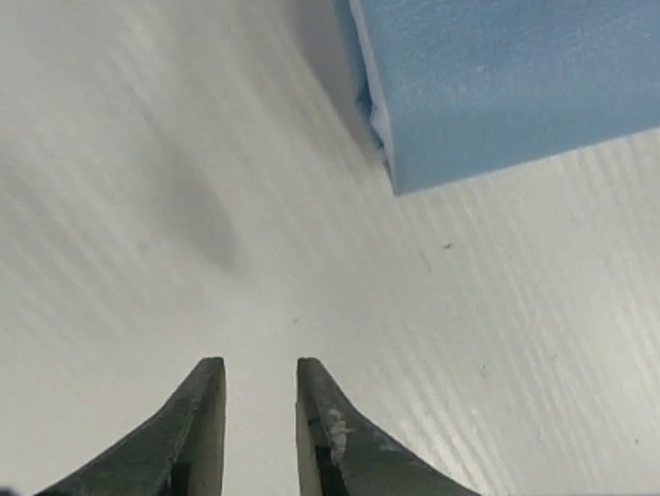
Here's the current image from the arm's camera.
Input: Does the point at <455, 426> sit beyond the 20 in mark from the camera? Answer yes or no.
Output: no
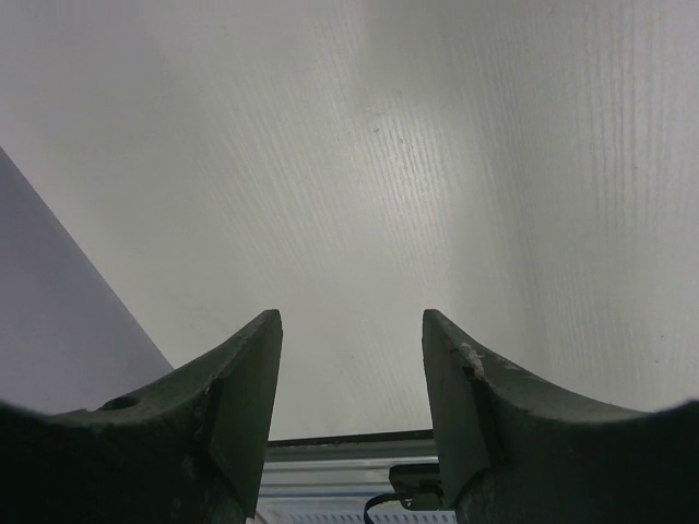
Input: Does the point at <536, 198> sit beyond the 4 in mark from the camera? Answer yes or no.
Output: yes
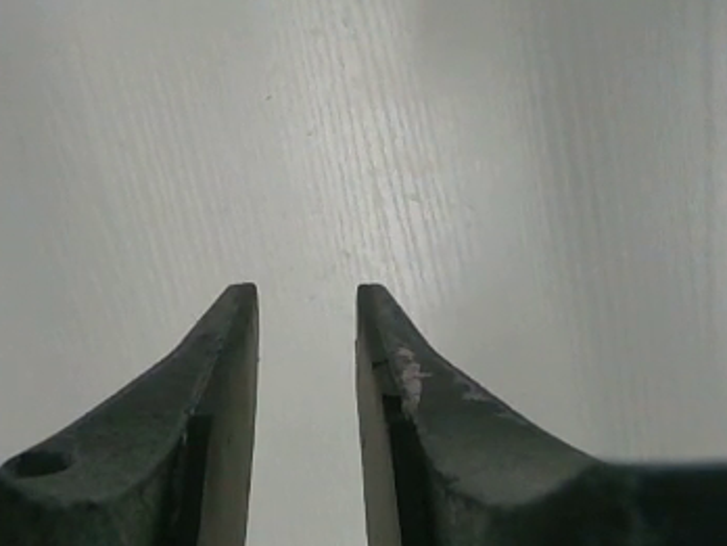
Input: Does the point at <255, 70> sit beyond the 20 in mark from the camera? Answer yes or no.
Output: no
